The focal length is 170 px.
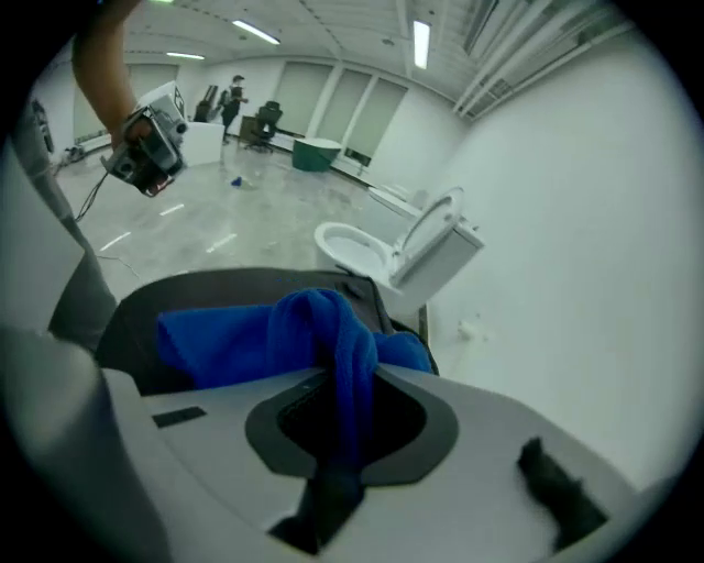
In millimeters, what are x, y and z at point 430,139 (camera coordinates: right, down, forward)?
(1486, -2861, 2538)

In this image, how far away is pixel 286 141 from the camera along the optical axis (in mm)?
2974

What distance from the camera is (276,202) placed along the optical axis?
1.608 meters

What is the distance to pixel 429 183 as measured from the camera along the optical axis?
3.010 m

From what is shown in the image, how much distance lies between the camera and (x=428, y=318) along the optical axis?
1.078 meters

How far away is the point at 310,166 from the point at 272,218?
227.0 centimetres

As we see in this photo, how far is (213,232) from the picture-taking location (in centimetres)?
101.8

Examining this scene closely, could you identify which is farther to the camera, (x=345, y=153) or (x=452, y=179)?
(x=345, y=153)

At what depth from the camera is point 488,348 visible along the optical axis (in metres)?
0.525

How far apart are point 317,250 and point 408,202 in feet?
6.416

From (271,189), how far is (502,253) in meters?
2.336

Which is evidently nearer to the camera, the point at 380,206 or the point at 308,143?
the point at 380,206

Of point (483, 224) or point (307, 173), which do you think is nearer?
point (483, 224)

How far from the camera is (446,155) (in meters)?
2.599

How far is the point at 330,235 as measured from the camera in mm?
822

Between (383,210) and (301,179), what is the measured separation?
1693 mm

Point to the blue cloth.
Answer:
(298,331)

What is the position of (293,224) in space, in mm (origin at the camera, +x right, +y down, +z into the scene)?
(-583, -531, 1436)
